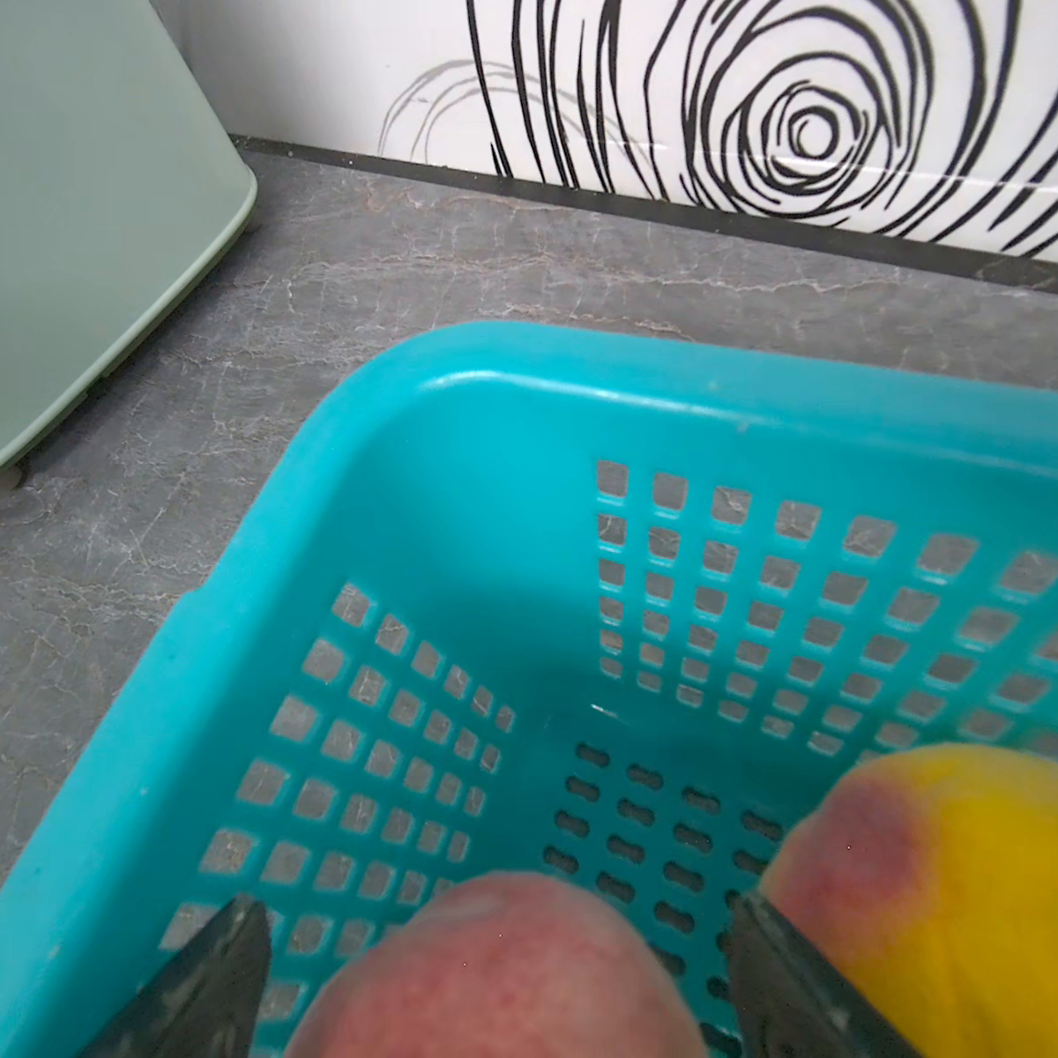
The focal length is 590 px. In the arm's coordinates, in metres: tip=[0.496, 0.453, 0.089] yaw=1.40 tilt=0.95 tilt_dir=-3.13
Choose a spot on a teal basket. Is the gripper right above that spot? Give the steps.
Teal basket: pixel (600, 582)
Where the gripper would land: (568, 856)
Error right in the image ≈ 0.017 m
Error up in the image ≈ 0.053 m
Image right, in the arm's axes = (cos(yaw), sin(yaw)) = (cos(1.40), sin(1.40)) = (0.170, 0.985)
Image up, in the arm's axes = (-sin(yaw), cos(yaw)) = (-0.985, 0.170)
Move = error right × image right + error up × image up = 0.017 × (0.170, 0.985) + 0.053 × (-0.985, 0.170) = (-0.049, 0.026) m
Target = tip + move = (0.496, 0.453) + (-0.049, 0.026) = (0.447, 0.479) m
Distance to move = √((-0.049)² + 0.026²) = 0.055 m
Lined up (within 0.02 m)? 0.055 ≥ 0.02, so no
